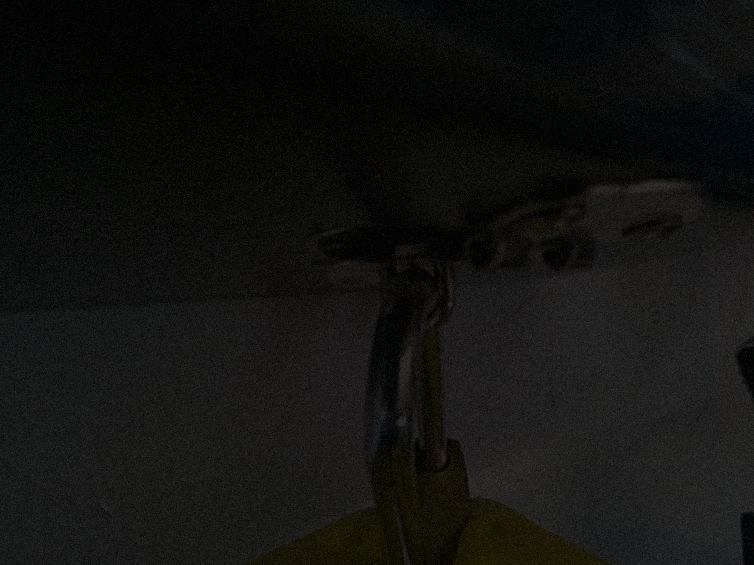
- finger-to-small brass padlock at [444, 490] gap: 1.3 centimetres
